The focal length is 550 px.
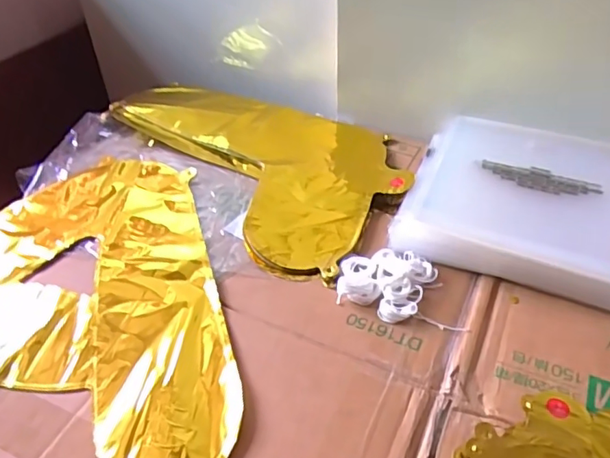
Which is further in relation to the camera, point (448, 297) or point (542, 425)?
point (448, 297)

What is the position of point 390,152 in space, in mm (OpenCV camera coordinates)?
(102, -91, 657)

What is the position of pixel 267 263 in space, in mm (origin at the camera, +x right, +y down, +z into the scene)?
(-35, 33, 517)

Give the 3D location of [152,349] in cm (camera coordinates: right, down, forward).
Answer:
(-12.1, 9.5, 43.5)

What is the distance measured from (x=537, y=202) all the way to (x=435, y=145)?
14.0cm

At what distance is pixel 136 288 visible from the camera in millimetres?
507

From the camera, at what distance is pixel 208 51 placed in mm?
862

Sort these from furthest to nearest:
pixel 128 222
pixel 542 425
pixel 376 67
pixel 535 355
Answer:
pixel 376 67, pixel 128 222, pixel 535 355, pixel 542 425

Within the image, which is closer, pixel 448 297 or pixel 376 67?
pixel 448 297

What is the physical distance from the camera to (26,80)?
3.467 ft

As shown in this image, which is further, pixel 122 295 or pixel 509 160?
pixel 509 160

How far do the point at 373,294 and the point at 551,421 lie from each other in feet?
0.54

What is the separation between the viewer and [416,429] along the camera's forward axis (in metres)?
0.39

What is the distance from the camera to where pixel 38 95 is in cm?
108.9

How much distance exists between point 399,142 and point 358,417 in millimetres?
376

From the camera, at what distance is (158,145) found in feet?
2.24

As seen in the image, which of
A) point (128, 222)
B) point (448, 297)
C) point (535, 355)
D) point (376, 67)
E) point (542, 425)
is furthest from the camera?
point (376, 67)

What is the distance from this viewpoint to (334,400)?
0.41 meters

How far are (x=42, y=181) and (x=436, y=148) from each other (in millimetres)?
451

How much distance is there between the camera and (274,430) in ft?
1.28

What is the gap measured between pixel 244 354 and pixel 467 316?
18.9cm

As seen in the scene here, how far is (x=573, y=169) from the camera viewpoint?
58.6 centimetres

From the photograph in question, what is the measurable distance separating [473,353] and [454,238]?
0.11 m
